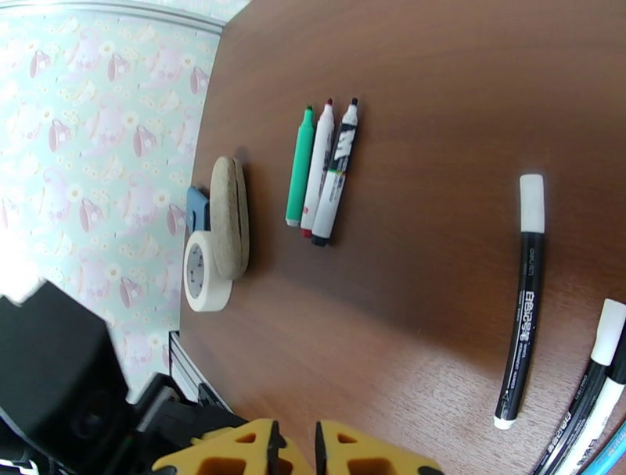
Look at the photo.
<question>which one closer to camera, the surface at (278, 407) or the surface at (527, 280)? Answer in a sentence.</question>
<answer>Pretty sure it's the surface at (527, 280).</answer>
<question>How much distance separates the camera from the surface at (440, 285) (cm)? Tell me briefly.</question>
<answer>Roughly 20.3 centimeters from the viewpoint.</answer>
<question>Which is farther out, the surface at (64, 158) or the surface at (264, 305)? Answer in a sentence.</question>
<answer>It's the surface at (64, 158).</answer>
